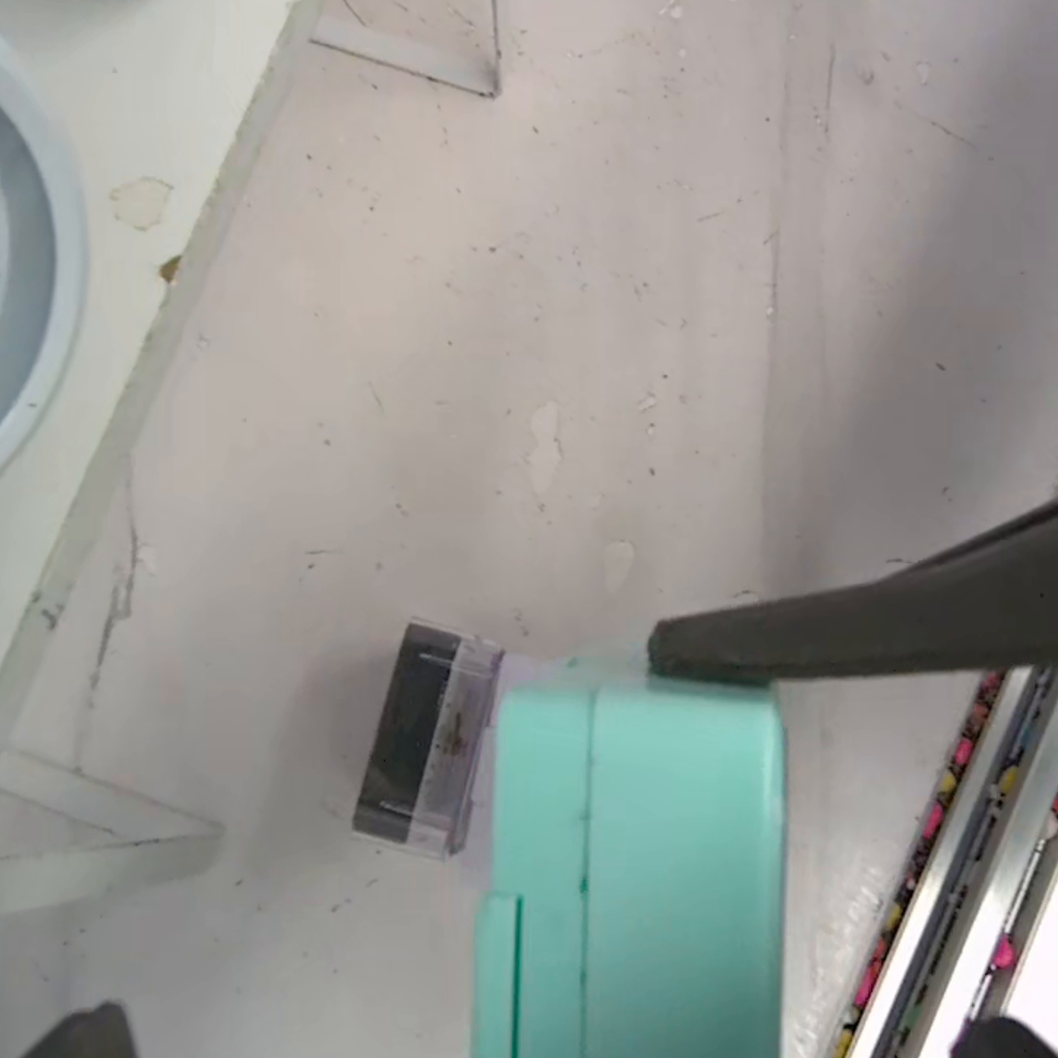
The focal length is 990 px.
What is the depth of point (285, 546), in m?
0.347
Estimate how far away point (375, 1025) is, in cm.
31.1
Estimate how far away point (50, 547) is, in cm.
17.9
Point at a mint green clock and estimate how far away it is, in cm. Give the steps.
Pixel: (634, 985)
Edges: (473, 987), (781, 993)
Span in pixels = sqrt((781 - 473)^2 + (993 - 987)^2) = 308 px
Real span: about 3.2 cm
Depth = focal length * real span / span in pixels = 990 * 3.2 / 308 = 10.3 cm
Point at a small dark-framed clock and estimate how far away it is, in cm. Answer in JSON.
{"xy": [429, 746], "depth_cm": 27.5}
